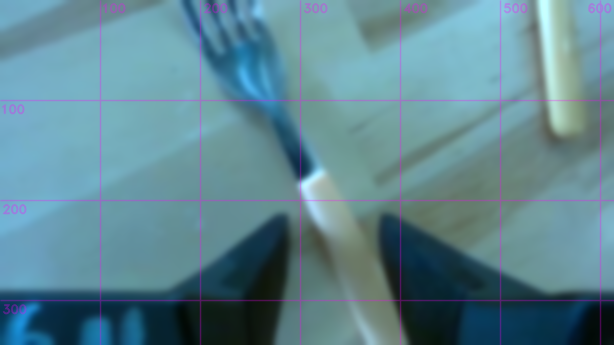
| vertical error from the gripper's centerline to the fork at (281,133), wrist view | Up: 3 cm |
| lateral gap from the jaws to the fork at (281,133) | Left: 2 cm |
